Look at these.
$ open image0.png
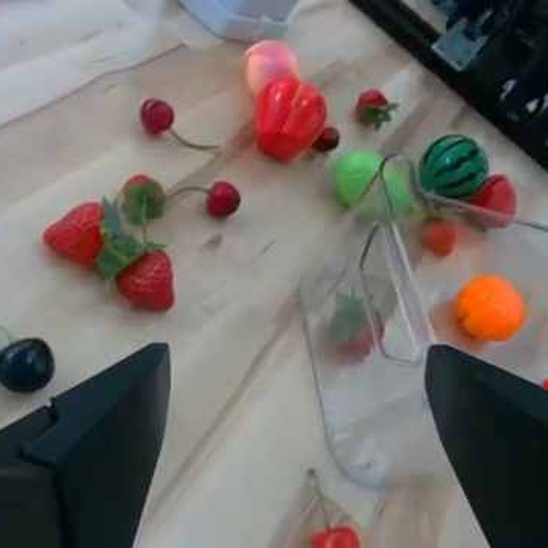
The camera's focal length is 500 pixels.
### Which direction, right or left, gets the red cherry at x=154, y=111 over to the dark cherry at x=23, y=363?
left

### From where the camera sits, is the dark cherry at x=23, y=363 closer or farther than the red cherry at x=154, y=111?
closer

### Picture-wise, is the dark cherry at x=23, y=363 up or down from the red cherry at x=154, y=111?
down

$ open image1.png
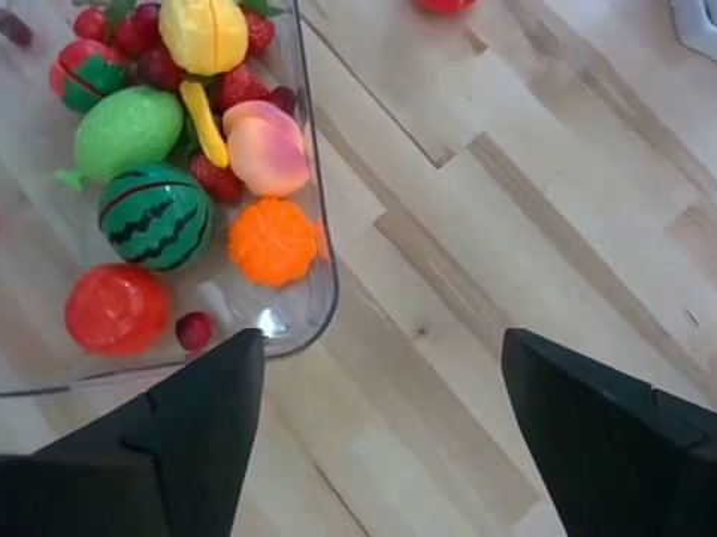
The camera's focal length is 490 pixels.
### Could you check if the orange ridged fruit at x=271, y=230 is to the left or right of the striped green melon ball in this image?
right

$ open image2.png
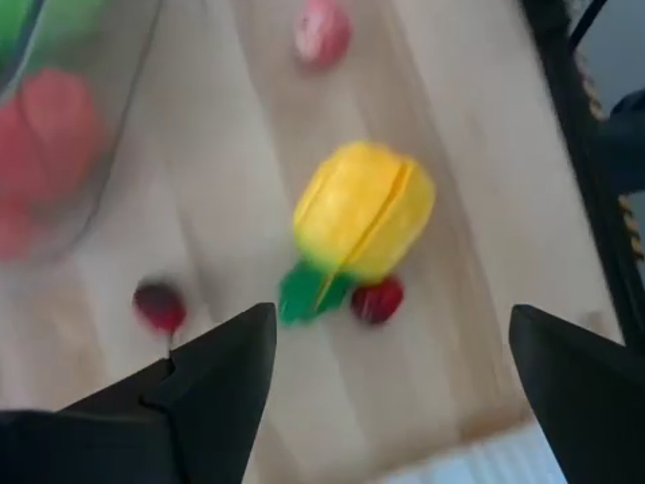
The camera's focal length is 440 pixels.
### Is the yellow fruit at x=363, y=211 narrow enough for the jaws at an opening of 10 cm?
Yes

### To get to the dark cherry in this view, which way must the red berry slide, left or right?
left

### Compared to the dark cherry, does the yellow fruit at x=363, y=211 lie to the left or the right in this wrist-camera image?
right

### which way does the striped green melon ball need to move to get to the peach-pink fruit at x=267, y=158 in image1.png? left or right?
right

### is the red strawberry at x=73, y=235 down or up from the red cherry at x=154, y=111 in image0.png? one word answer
down

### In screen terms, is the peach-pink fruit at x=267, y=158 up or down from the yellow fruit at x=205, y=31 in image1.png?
down

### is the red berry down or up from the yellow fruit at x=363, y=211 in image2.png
down

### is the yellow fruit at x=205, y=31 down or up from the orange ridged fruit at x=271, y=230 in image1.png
up

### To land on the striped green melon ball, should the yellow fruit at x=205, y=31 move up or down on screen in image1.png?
down

